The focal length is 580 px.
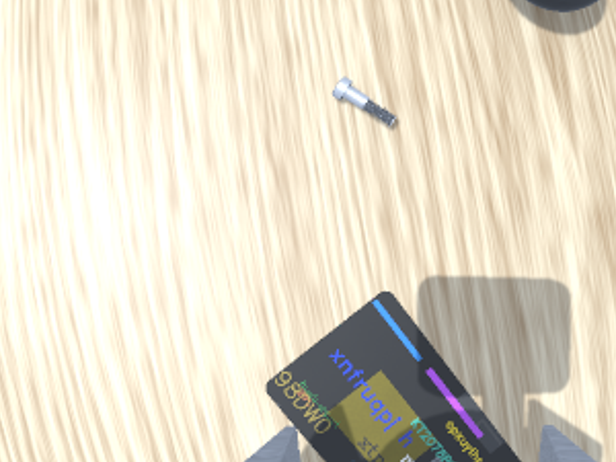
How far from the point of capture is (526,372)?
0.192 metres

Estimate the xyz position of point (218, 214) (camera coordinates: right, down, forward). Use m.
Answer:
(-0.030, -0.006, 0.194)

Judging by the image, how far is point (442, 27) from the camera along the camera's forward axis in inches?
7.86

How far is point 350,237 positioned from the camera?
0.636ft

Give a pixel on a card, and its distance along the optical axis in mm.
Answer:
[395,421], 189 mm

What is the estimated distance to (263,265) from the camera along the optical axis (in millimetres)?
193

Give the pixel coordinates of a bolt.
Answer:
(362,101)

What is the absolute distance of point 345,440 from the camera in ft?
0.618

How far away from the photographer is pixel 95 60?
0.197 meters

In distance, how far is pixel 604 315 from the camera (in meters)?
0.194

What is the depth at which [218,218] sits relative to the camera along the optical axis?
19.3cm
